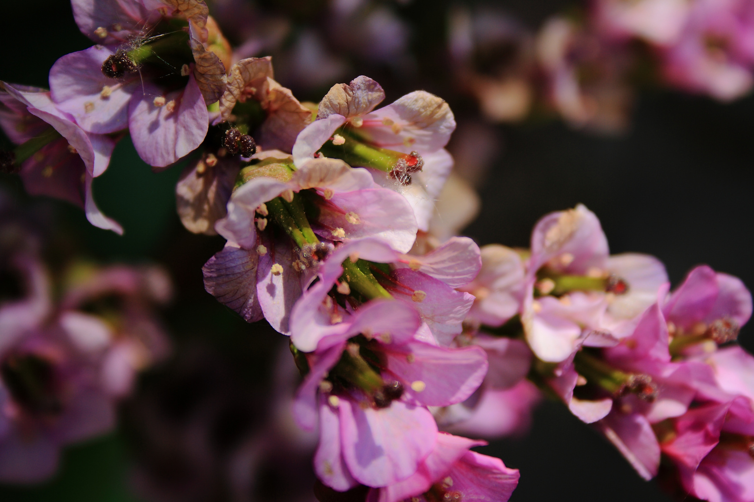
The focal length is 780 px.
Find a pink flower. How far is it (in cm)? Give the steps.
Location: (283, 260)
Edges: (205, 287), (379, 186)
Apparent size = √((379 - 205)² + (287 - 186)²) = 201 px
Actual size ≈ 2.0 cm
Depth = focal length · actual size / apparent size = 780 · 2.0 / 201 = 7.8 cm
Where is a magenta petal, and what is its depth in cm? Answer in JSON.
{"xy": [437, 371], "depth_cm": 7.9}
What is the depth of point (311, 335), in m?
0.074
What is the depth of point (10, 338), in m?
0.107
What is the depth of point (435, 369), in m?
0.079
